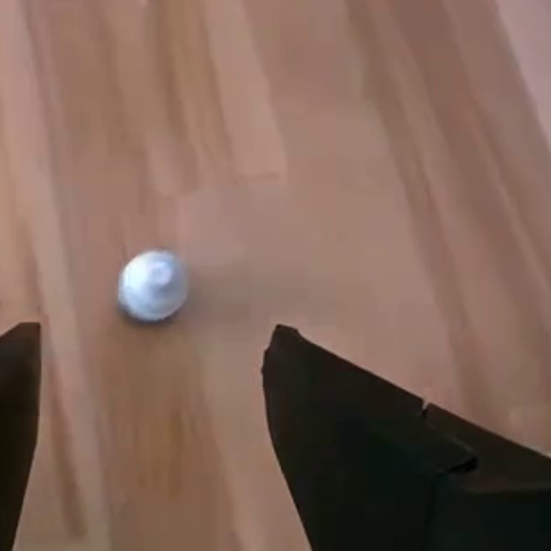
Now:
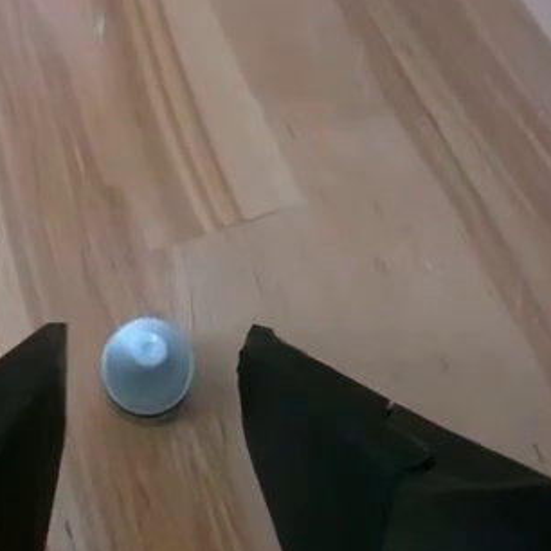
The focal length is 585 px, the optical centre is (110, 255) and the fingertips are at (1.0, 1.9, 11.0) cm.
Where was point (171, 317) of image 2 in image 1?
[175, 251]
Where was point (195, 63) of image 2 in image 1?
[218, 42]
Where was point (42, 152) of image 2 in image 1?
[83, 104]
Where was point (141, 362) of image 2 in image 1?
[149, 283]
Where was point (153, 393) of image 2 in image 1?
[156, 305]
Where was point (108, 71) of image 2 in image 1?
[145, 39]
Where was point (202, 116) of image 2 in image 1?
[217, 88]
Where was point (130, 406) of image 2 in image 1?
[136, 313]
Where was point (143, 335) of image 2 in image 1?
[152, 263]
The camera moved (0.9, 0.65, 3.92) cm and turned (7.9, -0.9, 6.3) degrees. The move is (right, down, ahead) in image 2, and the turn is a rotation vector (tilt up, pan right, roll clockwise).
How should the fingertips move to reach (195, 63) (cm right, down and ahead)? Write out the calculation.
In image 1: (218, 42)
Lens distortion: small
Corrected for the turn = (218, 42) rotated by (-7.9, 0.9, -6.3) degrees = (204, 118)
Parallax in y = 118 − 63 = 55 px
Pixels from centre = 118 − 255 = -137 px
Depth = (focal length × move down − pixels from centre × move ahead) / parallax = (585 × 0.65 − (-137) × 3.92) / 55 = (380.25 − (-537.04)) / 55 = 917.29 / 55 = 16.7 cm
Right of the camera = (x − centre x) × depth / focal length = (195 − 110) × 16.7 / 585 = 2.4 cm
Down from the camera = (y − centre y) × depth / focal length = (63 − 255) × 16.7 / 585 = -5.5 cm
Offset = (right, down, depth) − fingertips = (2.4, -5.5, 16.7) − (1.0, 1.9, 11.0) = (1.4, -7.4, 5.7) cm
Between the fingers? no
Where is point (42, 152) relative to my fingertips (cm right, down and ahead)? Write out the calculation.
In image 1: (83, 104)
Lens distortion: small
Corrected for the turn = (83, 104) rotated by (-7.9, 0.9, -6.3) degrees = (81, 191)
Parallax in x = 81 − 42 = 39 px
Pixels from centre = 81 − 110 = -29 px
Depth = (focal length × move right − pixels from centre × move ahead) / parallax = (585 × 0.9 − (-29) × 3.92) / 39 = (526.5 − (-113.68)) / 39 = 640.18 / 39 = 16.4 cm
Right of the camera = (x − centre x) × depth / focal length = (42 − 110) × 16.4 / 585 = -1.9 cm
Down from the camera = (y − centre y) × depth / focal length = (152 − 255) × 16.4 / 585 = -2.9 cm
Offset = (right, down, depth) − fingertips = (-1.9, -2.9, 16.4) − (1.0, 1.9, 11.0) = (-2.9, -4.8, 5.4) cm
Between the fingers? no
